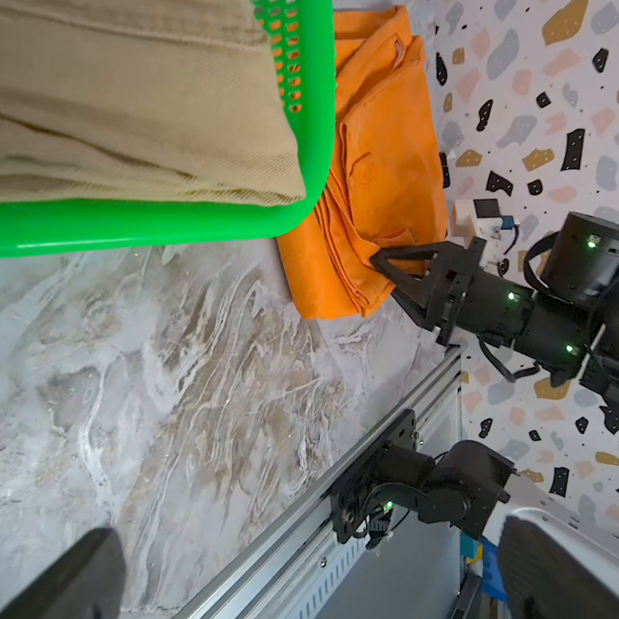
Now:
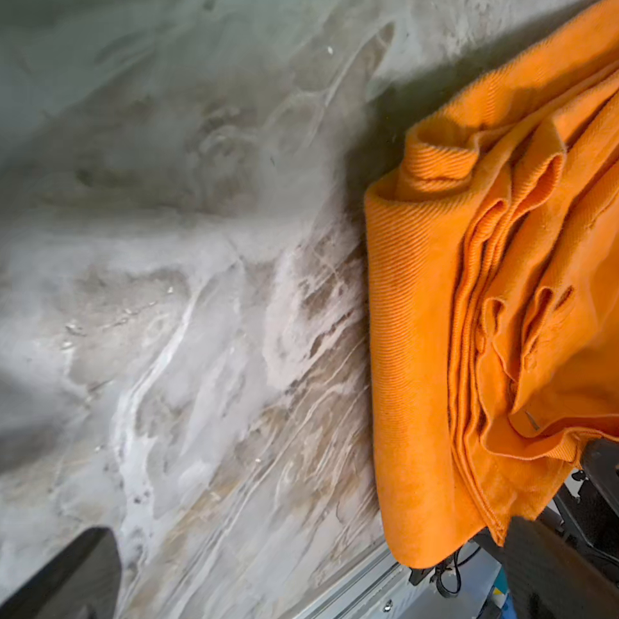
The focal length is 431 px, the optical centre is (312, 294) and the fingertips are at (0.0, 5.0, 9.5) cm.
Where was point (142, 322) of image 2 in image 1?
[81, 393]
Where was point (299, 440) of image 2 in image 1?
[191, 440]
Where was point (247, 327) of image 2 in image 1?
[135, 383]
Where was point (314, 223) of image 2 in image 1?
[155, 325]
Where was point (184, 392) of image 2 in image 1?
[111, 422]
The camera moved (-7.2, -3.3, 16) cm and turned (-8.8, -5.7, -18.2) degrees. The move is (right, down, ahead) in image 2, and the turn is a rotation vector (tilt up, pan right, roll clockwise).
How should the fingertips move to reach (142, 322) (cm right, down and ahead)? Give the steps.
In image 1: (81, 393)
Lens distortion: small, but non-square pixels can throw off triangulation
Depth by eye ≈ 11.1 cm
Right of the camera = (x - centre x) * depth / focal length = (142 - 312) * 11.1 / 431 = -4.4 cm
Down from the camera = (y - centre y) * depth / focal length = (322 - 294) * 11.1 / 431 = 0.7 cm
Offset = (right, down, depth) - fingertips = (-4.4, 0.7, 11.1) - (0.0, 5.0, 9.5) = (-4.4, -4.3, 1.6) cm
If I closed now, would that point be between the fingertips? no
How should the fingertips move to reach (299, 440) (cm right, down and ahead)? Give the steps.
In image 1: (191, 440)
Lens distortion: small
Without the rotation = (191, 440) rotated by (8.8, 5.7, 18.2) degrees = (212, 332)
Shift in y = 332 - 440 = -108 px
Pixels from centre = 332 - 294 = 38 px
Depth = (focal length * move down - pixels from centre * move ahead) / shift = (431 * (-3.3) - 38 * 16) / (-108) = (-1422.3 - 608) / (-108) = -2030.3 / (-108) = 18.8 cm
Right of the camera ≈ -0.6 cm
Down from the camera ≈ 6.0 cm
Offset = (right, down, depth) - fingertips = (-0.6, 6.0, 18.8) - (0.0, 5.0, 9.5) = (-0.6, 1.0, 9.3) cm
If I closed now, would that point be between the fingertips? no
